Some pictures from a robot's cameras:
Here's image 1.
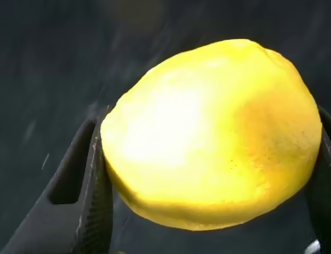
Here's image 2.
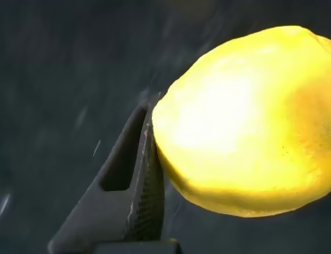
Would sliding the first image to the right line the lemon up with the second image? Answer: Yes.
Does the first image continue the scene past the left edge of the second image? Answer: No.
